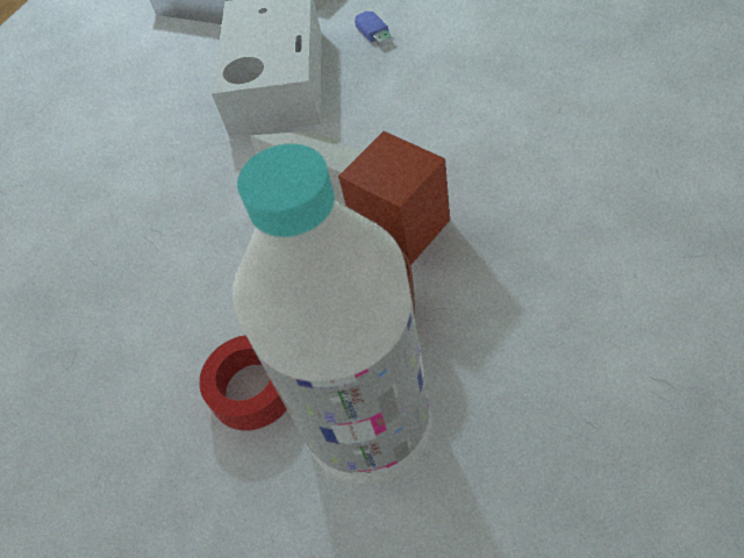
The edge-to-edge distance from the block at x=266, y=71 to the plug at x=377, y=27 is 0.029 m.
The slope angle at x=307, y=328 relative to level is 61 deg.
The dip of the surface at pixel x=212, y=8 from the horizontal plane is 90 deg.
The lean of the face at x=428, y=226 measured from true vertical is 0 deg.
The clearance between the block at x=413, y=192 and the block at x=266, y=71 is 0.092 m.
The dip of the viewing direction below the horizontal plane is 54 deg.
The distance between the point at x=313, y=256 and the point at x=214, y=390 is 0.176 m.
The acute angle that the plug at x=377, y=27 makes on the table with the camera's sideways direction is 62 deg.
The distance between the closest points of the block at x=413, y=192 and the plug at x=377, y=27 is 0.156 m.
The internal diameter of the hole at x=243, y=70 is 0.030 m.
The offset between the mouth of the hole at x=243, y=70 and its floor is 0.015 m.
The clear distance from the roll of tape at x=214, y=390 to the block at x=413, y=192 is 0.093 m.
